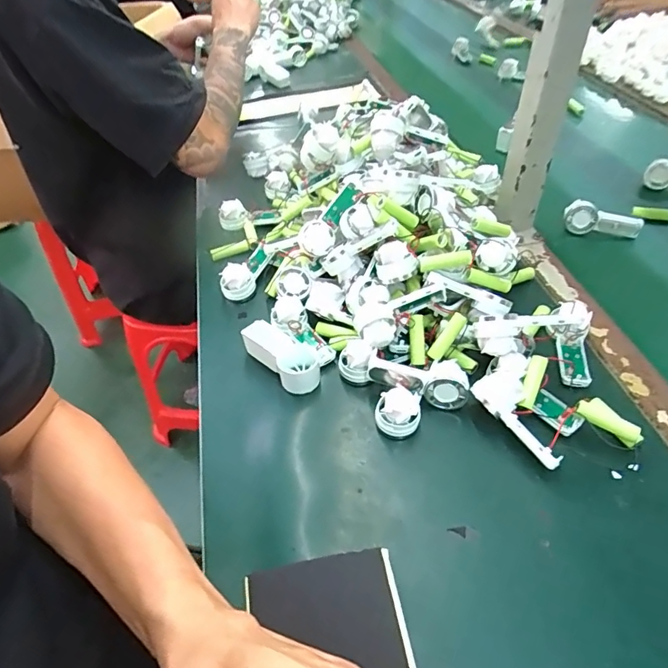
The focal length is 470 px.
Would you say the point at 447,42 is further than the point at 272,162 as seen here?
Yes

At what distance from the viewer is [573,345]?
483mm

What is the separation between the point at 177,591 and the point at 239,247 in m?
0.484

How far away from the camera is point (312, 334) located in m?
0.520

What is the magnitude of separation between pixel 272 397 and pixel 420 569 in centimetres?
20.9

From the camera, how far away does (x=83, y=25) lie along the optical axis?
1.881ft

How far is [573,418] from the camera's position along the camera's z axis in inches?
16.30

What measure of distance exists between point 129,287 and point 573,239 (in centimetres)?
77.2

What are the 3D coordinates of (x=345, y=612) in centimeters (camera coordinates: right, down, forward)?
(0.8, 19.8, 33.5)

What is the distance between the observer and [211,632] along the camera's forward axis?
0.237 m

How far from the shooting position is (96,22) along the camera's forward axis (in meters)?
0.582

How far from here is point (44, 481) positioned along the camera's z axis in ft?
1.088

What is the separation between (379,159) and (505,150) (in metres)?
0.346

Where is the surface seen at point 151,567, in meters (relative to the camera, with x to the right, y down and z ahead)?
(-0.106, 0.136, 0.274)

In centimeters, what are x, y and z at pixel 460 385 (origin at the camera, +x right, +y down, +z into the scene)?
(11.5, 4.8, 43.4)

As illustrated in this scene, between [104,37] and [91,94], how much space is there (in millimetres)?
69

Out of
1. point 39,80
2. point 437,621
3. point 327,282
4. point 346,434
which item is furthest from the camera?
point 39,80

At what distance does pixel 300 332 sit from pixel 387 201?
0.170 metres

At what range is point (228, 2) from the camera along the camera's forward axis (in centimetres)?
83.5

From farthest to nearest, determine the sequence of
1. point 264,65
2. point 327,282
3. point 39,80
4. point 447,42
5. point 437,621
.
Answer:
point 447,42 → point 264,65 → point 39,80 → point 327,282 → point 437,621

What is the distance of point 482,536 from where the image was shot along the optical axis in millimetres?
367

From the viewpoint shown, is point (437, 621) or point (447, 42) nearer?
point (437, 621)

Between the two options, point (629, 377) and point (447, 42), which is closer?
point (629, 377)
